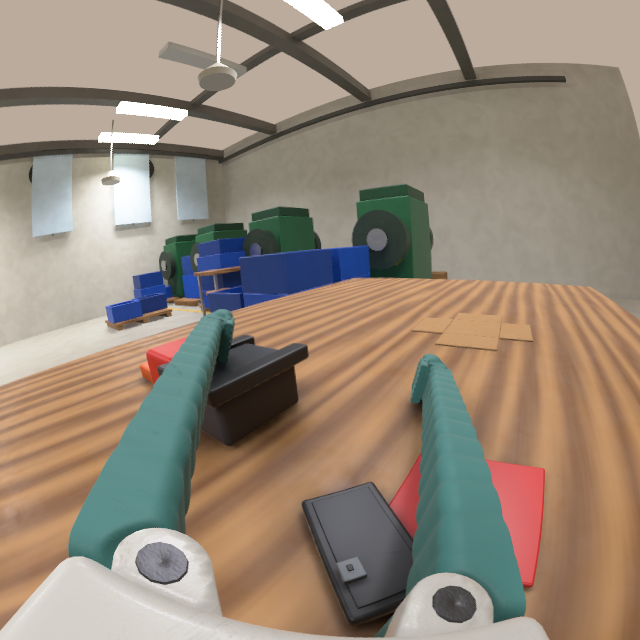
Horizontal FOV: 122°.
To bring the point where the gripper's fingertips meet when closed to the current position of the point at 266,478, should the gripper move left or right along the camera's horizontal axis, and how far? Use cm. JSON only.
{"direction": "left", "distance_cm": 4.4}

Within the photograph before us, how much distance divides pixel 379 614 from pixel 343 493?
0.086 meters

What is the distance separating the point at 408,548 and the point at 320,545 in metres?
0.047

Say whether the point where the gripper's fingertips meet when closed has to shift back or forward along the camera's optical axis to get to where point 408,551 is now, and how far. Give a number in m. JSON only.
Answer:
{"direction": "back", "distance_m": 0.184}

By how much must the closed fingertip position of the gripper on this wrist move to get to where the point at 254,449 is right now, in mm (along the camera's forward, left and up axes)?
(-66, 60, -75)

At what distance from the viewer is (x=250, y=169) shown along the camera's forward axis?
8.244 metres

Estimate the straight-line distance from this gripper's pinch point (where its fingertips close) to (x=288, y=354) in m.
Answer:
0.043

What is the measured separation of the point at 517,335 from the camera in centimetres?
43.0

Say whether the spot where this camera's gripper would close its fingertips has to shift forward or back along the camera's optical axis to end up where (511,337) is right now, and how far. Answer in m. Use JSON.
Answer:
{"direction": "forward", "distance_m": 0.123}

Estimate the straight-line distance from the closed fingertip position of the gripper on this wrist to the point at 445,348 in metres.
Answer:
0.222

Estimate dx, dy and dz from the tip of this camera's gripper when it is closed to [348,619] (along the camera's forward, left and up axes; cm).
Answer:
(-21.7, -0.8, -9.7)

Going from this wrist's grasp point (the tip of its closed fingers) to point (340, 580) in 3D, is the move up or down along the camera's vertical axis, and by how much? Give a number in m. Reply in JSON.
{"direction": "down", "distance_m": 0.090}

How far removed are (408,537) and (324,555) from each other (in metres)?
0.046

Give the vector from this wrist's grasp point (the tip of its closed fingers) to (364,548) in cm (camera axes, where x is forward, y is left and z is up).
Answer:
(-17.8, -1.8, -8.3)

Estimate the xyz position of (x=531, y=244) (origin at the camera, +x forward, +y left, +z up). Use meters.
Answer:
(4.621, -4.045, 1.444)

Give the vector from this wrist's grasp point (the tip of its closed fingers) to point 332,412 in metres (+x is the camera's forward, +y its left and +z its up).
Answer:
(-0.014, -0.008, -0.056)

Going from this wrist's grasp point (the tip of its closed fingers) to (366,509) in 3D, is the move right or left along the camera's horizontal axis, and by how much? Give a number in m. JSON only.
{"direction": "right", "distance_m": 0.023}

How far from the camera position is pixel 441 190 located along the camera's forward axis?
5408mm

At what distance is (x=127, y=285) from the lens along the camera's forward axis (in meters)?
6.899

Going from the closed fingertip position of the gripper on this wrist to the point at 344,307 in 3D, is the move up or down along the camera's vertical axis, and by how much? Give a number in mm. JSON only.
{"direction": "up", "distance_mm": 68}
